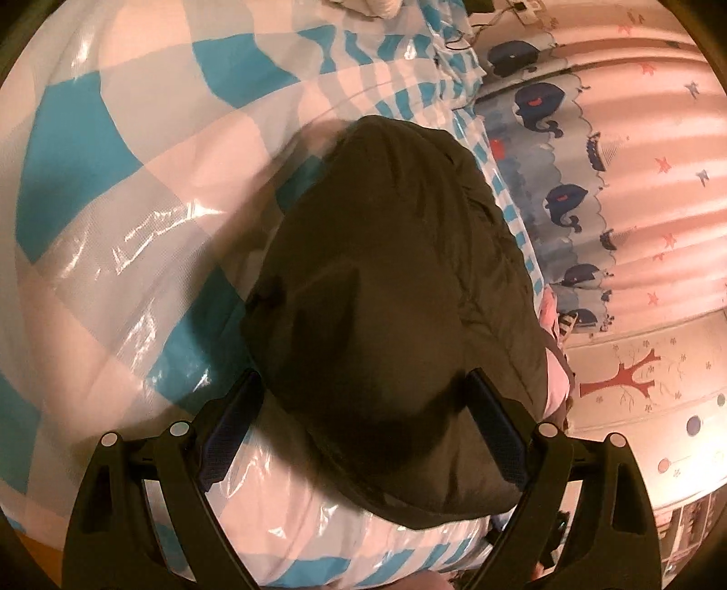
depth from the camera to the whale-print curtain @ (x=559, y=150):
30.6 inches
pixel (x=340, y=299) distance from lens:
3.5 inches
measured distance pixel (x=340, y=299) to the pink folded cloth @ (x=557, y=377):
39.0 inches
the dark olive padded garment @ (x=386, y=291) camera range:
3.9 inches
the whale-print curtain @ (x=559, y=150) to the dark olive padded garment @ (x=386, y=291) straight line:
46.0 inches
